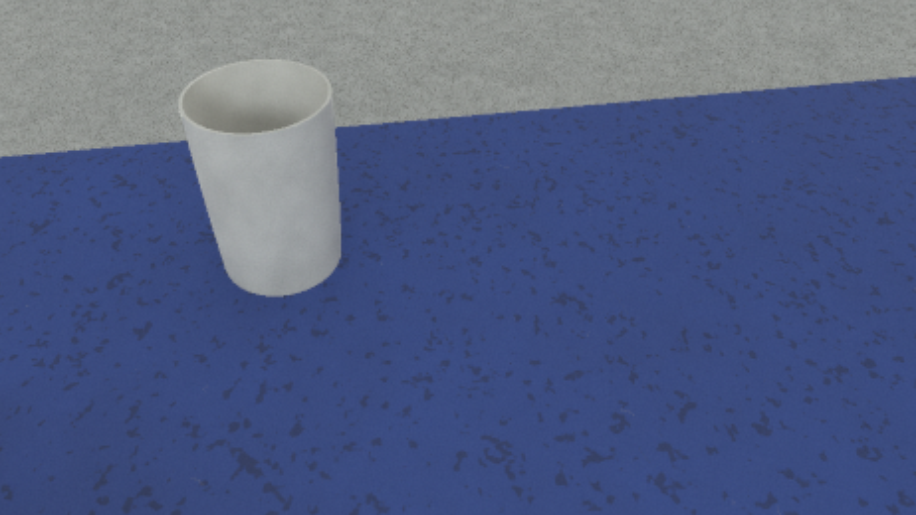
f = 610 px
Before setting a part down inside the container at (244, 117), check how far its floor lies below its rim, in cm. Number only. 8
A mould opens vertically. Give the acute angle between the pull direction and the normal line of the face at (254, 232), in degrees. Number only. 89
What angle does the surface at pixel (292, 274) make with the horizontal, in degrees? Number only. 88
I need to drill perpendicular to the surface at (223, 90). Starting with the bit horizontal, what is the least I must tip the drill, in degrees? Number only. 0
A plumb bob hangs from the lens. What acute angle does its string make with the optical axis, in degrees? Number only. 45
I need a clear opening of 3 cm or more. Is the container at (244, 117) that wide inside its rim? Yep.
